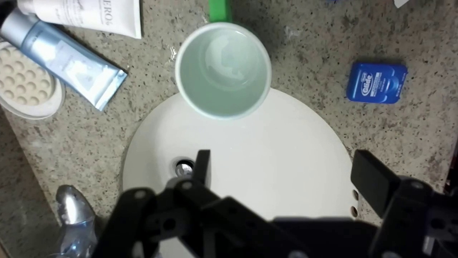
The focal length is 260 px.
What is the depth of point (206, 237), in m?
0.10
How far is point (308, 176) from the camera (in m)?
0.34
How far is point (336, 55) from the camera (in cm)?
27.4
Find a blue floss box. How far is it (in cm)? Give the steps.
Location: (376, 83)
Opposite edges: (375, 103), (377, 63)
Apparent size = √((377 - 375)² + (103 - 63)²) = 40 px
Actual size ≈ 4.0 cm
Distance from the camera = focal length × actual size / apparent size = 260 × 4.0 / 40 = 26.0 cm
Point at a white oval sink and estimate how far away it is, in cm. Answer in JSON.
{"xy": [286, 143], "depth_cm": 32.8}
